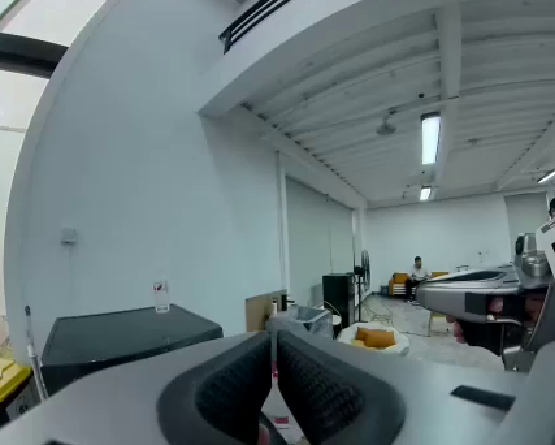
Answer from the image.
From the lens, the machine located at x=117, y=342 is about 0.5 m away.
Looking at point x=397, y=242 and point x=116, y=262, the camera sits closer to point x=116, y=262.
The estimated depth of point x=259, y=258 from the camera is 2.1 m.
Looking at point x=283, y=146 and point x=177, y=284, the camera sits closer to point x=177, y=284.
